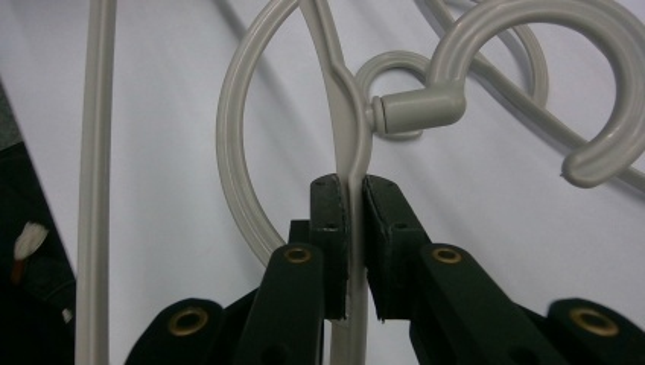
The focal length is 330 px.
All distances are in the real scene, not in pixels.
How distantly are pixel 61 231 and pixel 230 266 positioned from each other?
0.10m

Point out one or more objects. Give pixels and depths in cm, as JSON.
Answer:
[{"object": "hook", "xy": [606, 46], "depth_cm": 8.6}]

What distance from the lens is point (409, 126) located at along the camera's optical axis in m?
0.09

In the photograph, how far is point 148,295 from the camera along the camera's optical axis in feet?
0.61

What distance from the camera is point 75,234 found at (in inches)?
7.64

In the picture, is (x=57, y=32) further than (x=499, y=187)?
Yes

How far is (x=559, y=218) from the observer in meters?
0.20

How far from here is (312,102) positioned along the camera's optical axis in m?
0.22

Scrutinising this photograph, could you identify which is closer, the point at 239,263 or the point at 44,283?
the point at 239,263

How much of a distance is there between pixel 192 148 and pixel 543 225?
22.3 cm

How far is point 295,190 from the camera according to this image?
203 millimetres

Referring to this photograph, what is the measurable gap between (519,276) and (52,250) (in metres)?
0.39

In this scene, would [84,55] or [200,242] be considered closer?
[200,242]

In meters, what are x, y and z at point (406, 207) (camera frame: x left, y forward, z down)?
(-0.021, 0.082, 0.006)

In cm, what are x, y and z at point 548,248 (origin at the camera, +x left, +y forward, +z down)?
(-13.4, 19.5, 4.0)

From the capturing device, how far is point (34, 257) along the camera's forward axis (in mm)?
309

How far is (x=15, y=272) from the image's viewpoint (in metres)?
0.30

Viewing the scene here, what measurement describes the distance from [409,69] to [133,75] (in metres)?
0.19
